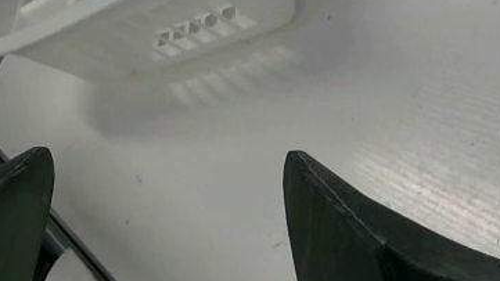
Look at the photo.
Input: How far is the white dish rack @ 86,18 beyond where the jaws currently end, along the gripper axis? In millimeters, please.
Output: 214
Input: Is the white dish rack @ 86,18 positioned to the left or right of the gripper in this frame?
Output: left
